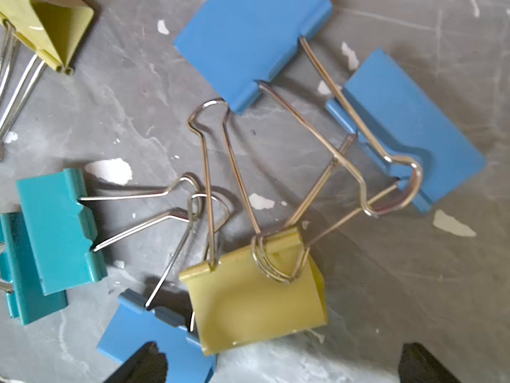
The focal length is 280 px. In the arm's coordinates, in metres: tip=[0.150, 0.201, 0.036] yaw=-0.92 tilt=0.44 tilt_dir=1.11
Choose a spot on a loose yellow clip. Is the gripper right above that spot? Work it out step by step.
Loose yellow clip: pixel (253, 298)
Going straight down, the gripper lands at: (284, 339)
Offset right in the picture ≈ -0.013 m
Offset up in the picture ≈ 0.013 m
Picture right, in the arm's axes = (cos(yaw), sin(yaw)) = (cos(-0.92), sin(-0.92)) = (0.606, -0.796)
Picture up, in the arm's axes = (-sin(yaw), cos(yaw)) = (0.796, 0.606)
Move = offset right × picture right + offset up × picture up = -0.013 × (0.606, -0.796) + 0.013 × (0.796, 0.606) = (0.002, 0.018) m
New position = tip + move = (0.150, 0.201) + (0.002, 0.018) = (0.152, 0.219) m
Length of the move = √(0.002² + 0.018²) = 0.018 m
Lined up (within 0.02 m)? 0.018 < 0.02, so yes
